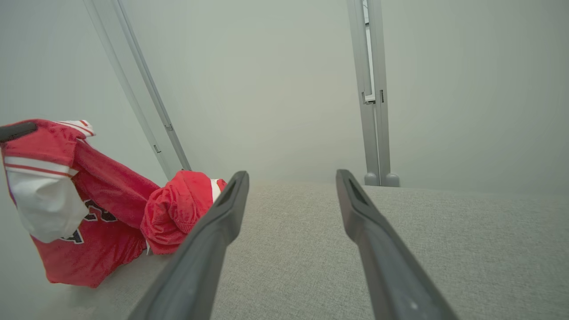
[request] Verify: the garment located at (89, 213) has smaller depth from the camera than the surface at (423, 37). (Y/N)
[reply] Y
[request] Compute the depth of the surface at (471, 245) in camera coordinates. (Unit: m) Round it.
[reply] Estimated at 0.25 meters.
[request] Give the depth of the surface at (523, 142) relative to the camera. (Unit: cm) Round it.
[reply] Close to 49 centimeters.
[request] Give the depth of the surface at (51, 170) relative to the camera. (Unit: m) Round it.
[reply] 0.25 meters or so.
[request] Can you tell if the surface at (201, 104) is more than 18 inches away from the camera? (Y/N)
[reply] Y
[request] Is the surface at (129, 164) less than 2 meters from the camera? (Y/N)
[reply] Y
